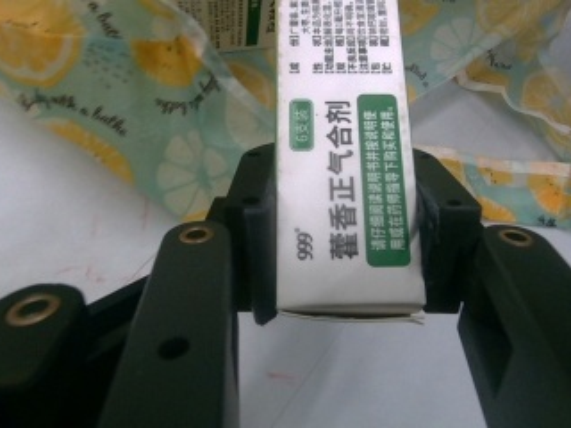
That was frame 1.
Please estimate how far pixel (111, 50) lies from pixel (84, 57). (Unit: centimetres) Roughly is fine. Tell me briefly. The actual distance between pixel (111, 50) and pixel (84, 57) is close to 1 centimetre.
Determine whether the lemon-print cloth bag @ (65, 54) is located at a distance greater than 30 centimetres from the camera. No.
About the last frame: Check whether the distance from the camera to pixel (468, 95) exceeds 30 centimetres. No.
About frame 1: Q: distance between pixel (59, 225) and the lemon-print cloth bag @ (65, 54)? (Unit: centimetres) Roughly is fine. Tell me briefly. The real-world distance between pixel (59, 225) and the lemon-print cloth bag @ (65, 54) is approximately 8 centimetres.
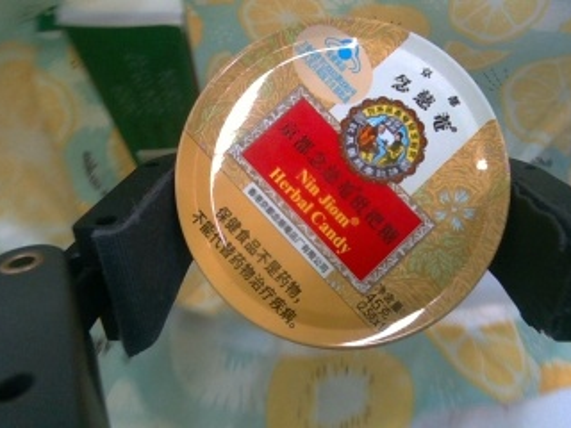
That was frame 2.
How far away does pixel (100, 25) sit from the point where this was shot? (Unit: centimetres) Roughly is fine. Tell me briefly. The estimated depth of pixel (100, 25) from the camera is 10 centimetres.
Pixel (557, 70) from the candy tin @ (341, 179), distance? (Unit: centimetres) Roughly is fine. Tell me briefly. Between pixel (557, 70) and the candy tin @ (341, 179), the distance is 16 centimetres.
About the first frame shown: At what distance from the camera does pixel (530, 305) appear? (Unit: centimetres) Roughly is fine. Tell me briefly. The distance between the lens and pixel (530, 305) is 6 centimetres.
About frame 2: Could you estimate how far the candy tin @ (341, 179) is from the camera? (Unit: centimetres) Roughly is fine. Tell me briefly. Relative to the camera, the candy tin @ (341, 179) sits at a depth of 7 centimetres.
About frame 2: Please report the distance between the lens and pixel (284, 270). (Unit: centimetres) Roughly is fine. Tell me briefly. The camera is separated from pixel (284, 270) by 7 centimetres.
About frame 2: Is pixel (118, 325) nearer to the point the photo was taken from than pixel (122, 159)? Yes.
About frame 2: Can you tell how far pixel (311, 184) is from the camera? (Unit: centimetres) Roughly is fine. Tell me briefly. Pixel (311, 184) is at a depth of 7 centimetres.
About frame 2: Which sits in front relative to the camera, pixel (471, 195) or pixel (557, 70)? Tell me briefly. Of pixel (557, 70) and pixel (471, 195), the one nearer the lens is pixel (471, 195).
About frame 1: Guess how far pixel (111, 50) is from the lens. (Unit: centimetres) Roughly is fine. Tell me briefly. The distance from the camera to pixel (111, 50) is 15 centimetres.
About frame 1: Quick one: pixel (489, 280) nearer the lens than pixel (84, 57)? Yes.
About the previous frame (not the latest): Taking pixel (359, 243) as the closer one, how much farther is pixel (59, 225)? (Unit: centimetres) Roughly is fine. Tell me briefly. Along the optical axis, pixel (59, 225) is offset behind pixel (359, 243) by 10 centimetres.
